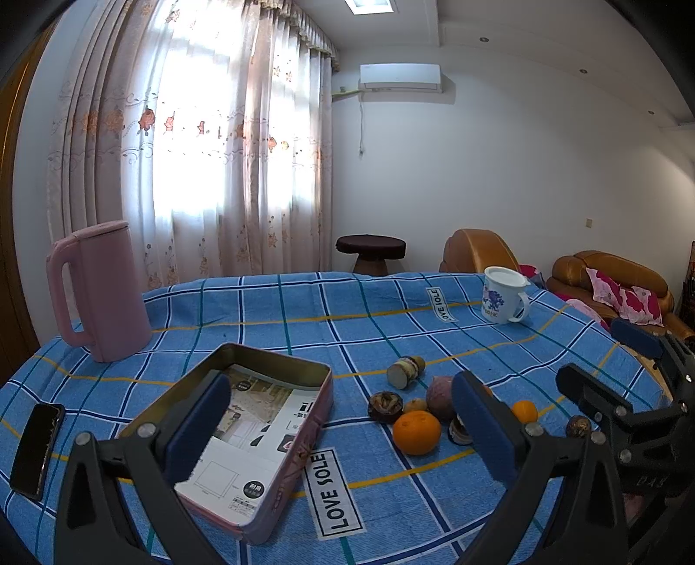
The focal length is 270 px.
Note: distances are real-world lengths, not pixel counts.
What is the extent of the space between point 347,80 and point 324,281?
273.4 cm

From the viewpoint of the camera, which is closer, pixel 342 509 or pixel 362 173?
pixel 342 509

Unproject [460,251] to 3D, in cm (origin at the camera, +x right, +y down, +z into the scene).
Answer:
(78.9, -30.2, 160.0)

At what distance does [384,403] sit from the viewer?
0.863 ft

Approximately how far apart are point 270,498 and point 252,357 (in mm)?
197

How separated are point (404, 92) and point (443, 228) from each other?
4.832 ft

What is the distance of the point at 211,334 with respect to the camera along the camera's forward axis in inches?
16.35

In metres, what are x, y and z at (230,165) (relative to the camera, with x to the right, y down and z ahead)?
(-0.595, -0.720, 1.235)

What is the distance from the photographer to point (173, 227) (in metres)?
1.046

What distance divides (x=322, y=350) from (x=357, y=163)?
2.499m

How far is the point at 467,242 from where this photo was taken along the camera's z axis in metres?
1.444

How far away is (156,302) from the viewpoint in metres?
0.446

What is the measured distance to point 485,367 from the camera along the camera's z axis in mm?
340

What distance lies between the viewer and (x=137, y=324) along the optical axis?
1.144 feet

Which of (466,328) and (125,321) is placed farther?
(466,328)

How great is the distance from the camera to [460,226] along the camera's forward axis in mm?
2338

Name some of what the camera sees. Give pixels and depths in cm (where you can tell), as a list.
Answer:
- black phone (37, 450)
- open pink tin (278, 439): 23.4 cm
- white lidded mug (504, 295): 45.0 cm
- large orange (417, 433): 21.2 cm
- pink kettle (102, 295)

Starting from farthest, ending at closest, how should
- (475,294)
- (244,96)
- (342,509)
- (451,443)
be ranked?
(244,96)
(475,294)
(451,443)
(342,509)
